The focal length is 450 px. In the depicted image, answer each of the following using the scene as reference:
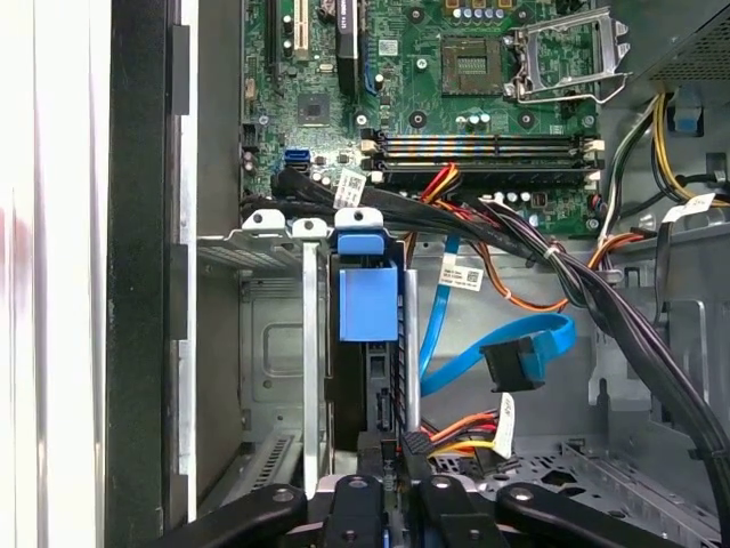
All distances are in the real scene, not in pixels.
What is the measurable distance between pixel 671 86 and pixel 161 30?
31.0 cm

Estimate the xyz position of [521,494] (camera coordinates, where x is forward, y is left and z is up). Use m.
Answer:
(0.107, -0.038, -0.052)

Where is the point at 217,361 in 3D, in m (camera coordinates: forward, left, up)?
(0.247, 0.079, -0.045)

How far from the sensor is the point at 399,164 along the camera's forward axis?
0.975 feet

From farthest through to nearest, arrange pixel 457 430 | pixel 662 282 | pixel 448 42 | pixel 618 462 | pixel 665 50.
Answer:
1. pixel 448 42
2. pixel 618 462
3. pixel 665 50
4. pixel 662 282
5. pixel 457 430

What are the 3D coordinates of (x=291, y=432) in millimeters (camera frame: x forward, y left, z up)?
(308, 48, -104)

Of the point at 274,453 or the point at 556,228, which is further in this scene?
the point at 556,228

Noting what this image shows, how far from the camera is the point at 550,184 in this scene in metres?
0.31

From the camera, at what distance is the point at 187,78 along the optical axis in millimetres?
155

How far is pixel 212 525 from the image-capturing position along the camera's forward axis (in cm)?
9.4

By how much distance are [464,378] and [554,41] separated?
246 mm

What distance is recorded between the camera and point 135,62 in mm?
148

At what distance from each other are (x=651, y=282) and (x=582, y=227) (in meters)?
0.07

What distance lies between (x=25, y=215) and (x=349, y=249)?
0.29m

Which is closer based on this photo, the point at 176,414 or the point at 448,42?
the point at 176,414

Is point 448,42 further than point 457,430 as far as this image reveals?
Yes

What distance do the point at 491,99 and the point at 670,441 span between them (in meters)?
0.24

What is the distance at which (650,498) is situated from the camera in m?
0.23

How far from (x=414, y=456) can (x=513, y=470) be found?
0.577 feet

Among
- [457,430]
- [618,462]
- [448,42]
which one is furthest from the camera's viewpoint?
[448,42]

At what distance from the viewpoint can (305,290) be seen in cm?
16.7

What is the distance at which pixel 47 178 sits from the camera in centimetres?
32.3

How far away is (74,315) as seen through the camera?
1.049ft
